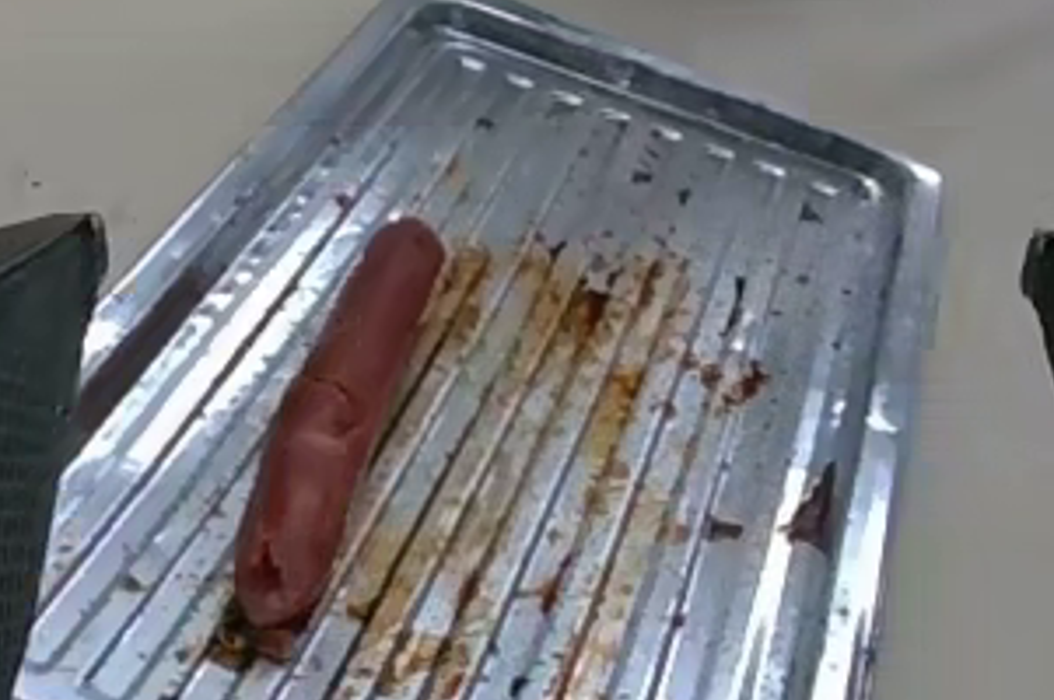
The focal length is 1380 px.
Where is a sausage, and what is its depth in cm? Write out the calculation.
Pixel: (337, 411)
Opposite edges: (274, 413), (372, 450)
Apparent size = √((372 - 274)² + (450 - 413)²) = 105 px
True size ≈ 1.8 cm
Distance = focal length · true size / apparent size = 1380 · 1.8 / 105 = 23.7 cm
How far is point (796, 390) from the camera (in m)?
0.27
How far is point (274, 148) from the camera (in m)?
0.30
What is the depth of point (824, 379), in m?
0.27
